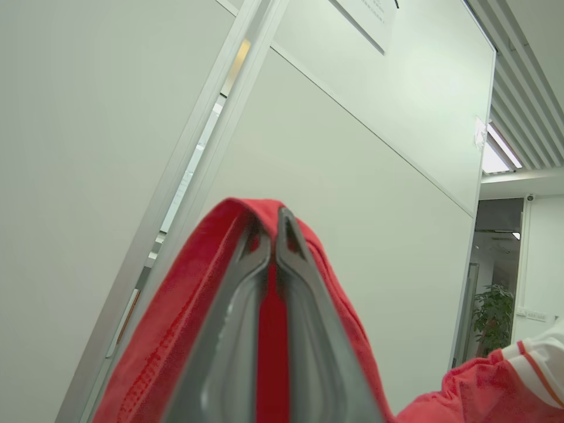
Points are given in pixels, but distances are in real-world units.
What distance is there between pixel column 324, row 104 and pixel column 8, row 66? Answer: 58 cm
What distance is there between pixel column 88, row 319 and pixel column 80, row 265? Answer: 8 cm
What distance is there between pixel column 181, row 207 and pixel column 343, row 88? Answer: 49 cm
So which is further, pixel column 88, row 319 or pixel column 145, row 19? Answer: pixel column 145, row 19
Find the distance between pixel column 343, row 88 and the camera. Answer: 70 cm
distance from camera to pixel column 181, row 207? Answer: 48 cm
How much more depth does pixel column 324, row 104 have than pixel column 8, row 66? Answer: 32 cm
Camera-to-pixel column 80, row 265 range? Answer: 39 cm
